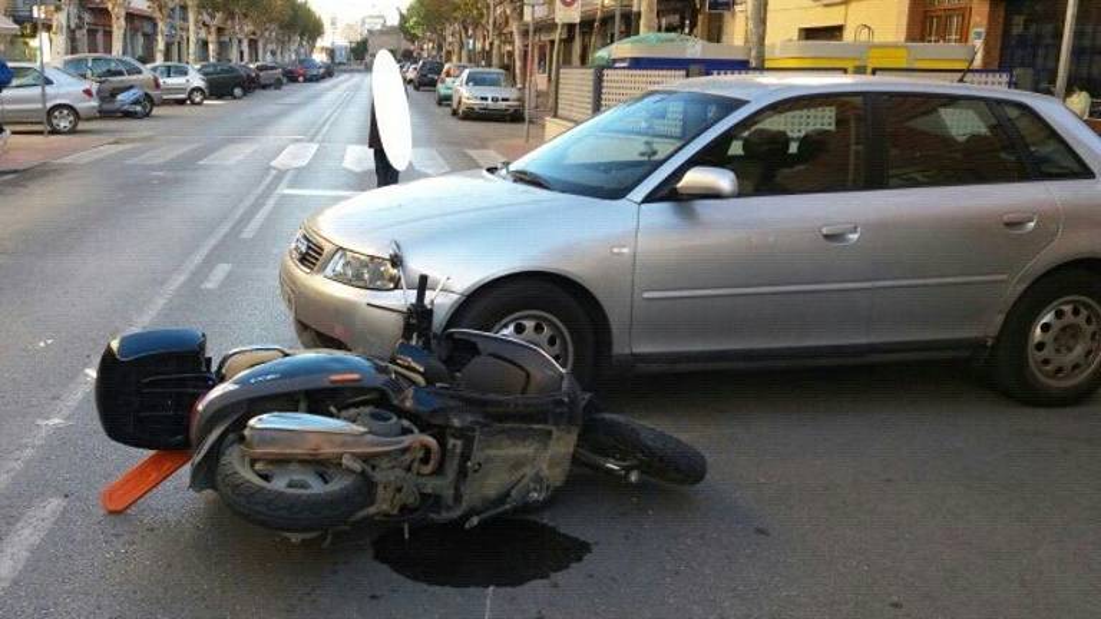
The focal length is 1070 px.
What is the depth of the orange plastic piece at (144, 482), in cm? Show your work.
Endpoints: (104, 511), (185, 451)
Real size ≈ 37.7 cm
Apparent size = √((185 - 104)² + (511 - 451)²) = 101 px
Depth = focal length × real size / apparent size = 1070 × 37.7 / 101 = 399.4 cm
